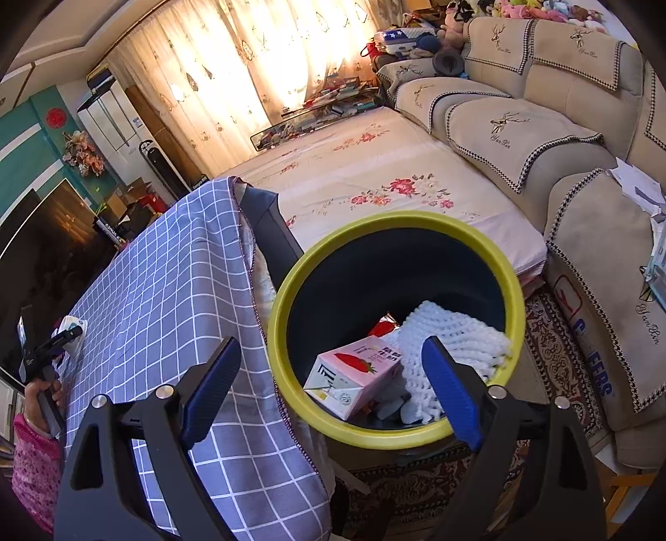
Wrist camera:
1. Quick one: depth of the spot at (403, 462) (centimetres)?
Approximately 57.9 cm.
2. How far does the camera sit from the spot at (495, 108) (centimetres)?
Depth: 74.2 cm.
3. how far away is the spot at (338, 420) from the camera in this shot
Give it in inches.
Approximately 6.8 in.
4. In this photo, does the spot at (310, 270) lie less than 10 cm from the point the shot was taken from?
no
